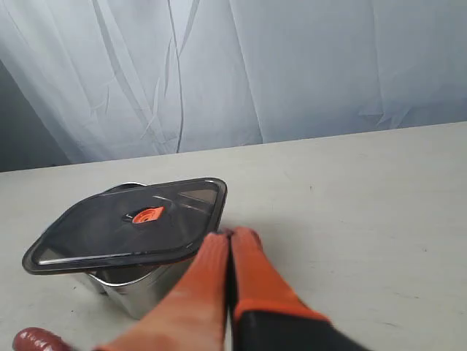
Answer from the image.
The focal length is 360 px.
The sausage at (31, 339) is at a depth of 38.1cm.
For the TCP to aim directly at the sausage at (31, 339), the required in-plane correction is 20.8cm to the left and 23.8cm down.
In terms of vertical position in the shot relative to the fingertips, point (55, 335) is further down.
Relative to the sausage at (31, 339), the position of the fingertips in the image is higher.
